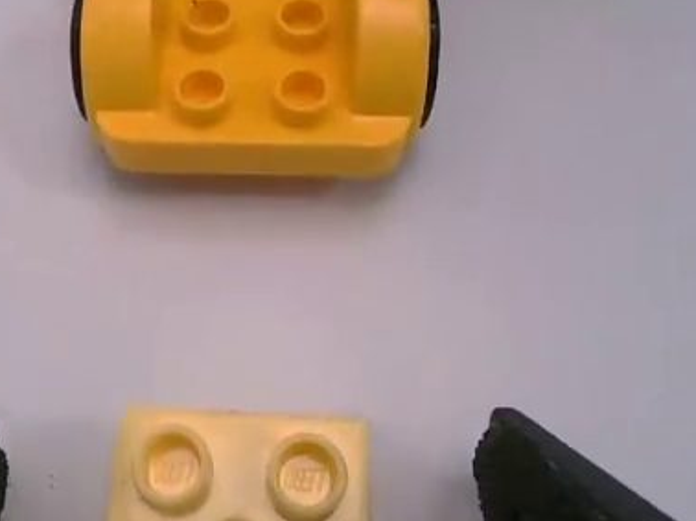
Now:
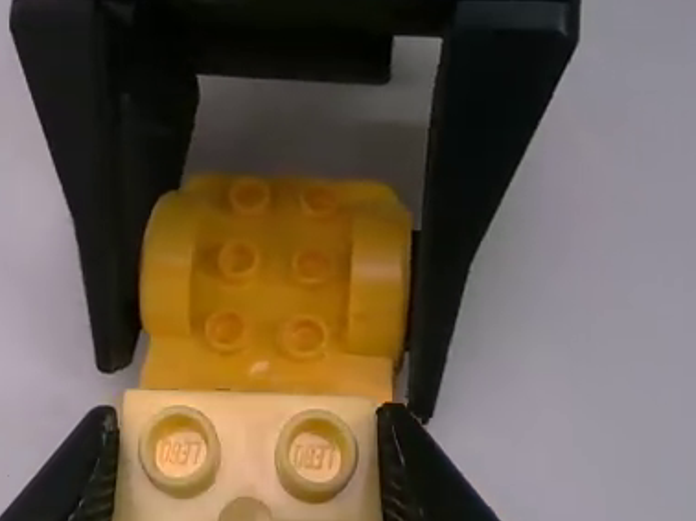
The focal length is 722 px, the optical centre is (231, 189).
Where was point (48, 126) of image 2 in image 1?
moved
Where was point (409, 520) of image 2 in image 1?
on the gripper
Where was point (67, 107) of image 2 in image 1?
moved
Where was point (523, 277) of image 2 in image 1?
out of view
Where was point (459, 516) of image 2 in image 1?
on the gripper
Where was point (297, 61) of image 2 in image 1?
out of view
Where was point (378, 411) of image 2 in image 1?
on the gripper
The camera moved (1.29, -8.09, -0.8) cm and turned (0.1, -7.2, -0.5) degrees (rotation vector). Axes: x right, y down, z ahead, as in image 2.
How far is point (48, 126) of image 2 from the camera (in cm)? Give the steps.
Same point in image 1: it moved, so can't triangulate
Estimated depth: about 13.7 cm
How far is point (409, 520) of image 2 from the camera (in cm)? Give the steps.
Same point in image 1: it moves with the camera, so can't triangulate
Estimated depth: about 6.9 cm
